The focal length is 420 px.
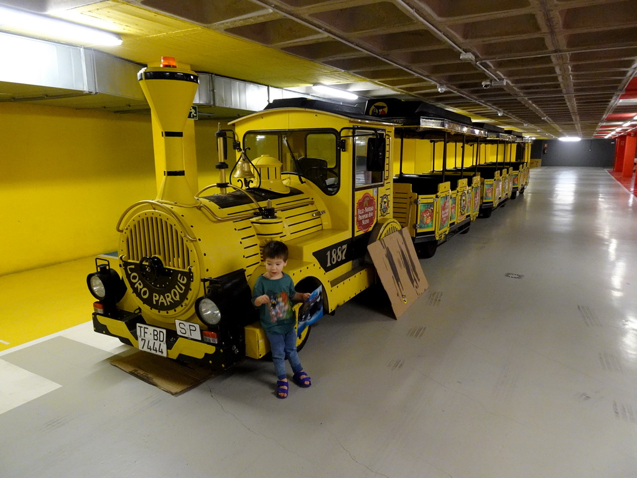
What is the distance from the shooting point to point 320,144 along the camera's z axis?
481 cm

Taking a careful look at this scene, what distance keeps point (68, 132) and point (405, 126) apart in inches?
232

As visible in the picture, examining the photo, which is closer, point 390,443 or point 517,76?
point 390,443

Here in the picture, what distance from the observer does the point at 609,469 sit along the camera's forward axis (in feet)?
8.71

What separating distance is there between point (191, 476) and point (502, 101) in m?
11.1

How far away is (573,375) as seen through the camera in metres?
3.79

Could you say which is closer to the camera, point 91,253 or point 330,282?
point 330,282

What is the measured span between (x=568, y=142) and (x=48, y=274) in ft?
155

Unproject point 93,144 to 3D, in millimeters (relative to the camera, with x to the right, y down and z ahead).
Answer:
(-4192, -1757, 7887)

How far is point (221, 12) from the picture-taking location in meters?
4.27

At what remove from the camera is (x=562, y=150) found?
4297 cm

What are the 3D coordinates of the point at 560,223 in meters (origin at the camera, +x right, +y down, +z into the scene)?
(6.54, -0.41, 11.42)

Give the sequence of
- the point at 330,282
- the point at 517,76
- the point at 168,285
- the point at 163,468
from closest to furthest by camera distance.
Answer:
the point at 163,468 → the point at 168,285 → the point at 330,282 → the point at 517,76

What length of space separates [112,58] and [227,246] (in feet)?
14.5

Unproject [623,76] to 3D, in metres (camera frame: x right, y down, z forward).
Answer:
(5.25, -2.79, 7.30)

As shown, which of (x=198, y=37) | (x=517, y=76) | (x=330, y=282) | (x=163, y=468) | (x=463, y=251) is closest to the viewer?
(x=163, y=468)

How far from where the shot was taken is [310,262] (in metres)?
4.04

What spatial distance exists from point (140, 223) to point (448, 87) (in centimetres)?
705

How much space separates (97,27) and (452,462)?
582 centimetres

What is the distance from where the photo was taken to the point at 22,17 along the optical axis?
14.2 ft

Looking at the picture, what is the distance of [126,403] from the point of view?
11.1 feet

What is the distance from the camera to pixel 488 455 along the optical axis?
278 cm
